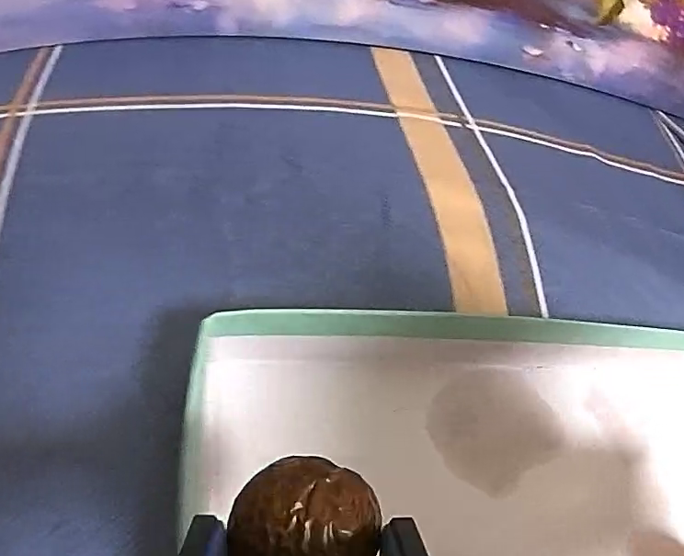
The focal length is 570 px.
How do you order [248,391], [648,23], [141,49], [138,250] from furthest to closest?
[648,23]
[141,49]
[138,250]
[248,391]

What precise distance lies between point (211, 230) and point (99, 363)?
0.072 metres

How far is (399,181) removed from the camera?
0.265 m

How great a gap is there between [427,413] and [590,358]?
84mm

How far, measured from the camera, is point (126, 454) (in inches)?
6.81

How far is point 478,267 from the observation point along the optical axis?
246 millimetres

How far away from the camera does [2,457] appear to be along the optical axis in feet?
0.529

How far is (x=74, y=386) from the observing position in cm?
18.1

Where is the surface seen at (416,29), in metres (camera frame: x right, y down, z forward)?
(0.049, -0.161, 0.337)

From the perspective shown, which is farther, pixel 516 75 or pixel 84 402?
pixel 516 75

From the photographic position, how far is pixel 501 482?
0.646 feet

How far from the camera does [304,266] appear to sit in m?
0.227

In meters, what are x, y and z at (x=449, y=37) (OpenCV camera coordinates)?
(0.071, -0.160, 0.344)

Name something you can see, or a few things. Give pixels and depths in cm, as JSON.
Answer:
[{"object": "tray", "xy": [472, 326], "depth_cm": 20.4}, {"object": "dark brown fruit", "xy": [303, 550], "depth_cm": 10.2}, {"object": "blue checked cloth", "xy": [196, 196], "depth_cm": 23.8}]

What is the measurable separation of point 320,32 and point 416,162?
0.119 m

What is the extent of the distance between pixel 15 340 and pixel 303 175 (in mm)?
143

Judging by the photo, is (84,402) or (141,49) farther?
(141,49)

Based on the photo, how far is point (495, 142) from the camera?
30.5 centimetres
